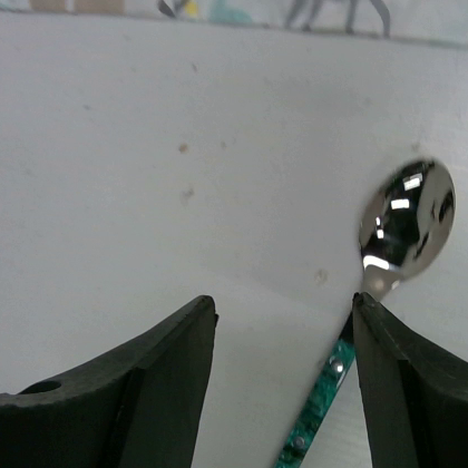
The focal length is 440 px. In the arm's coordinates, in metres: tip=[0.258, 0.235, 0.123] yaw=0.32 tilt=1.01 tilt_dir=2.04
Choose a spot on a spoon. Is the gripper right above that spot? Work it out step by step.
Spoon: at (408, 221)
Going straight down, the gripper lands at: (327, 304)
Gap right in the image: about 0.043 m
Gap up in the image: about 0.037 m
Image right, in the arm's axes = (cos(yaw), sin(yaw)) = (cos(0.32), sin(0.32)) = (0.949, 0.315)
Image up, in the arm's axes = (-sin(yaw), cos(yaw)) = (-0.315, 0.949)
Move = gap right * image right + gap up * image up = 0.043 * (0.949, 0.315) + 0.037 * (-0.315, 0.949) = (0.029, 0.049) m
Goal = tip + move = (0.258, 0.235) + (0.029, 0.049) = (0.287, 0.284) m
Distance to move = sqrt(0.029^2 + 0.049^2) = 0.057 m
Lined up (within 0.02 m)? 0.057 >= 0.02, so no
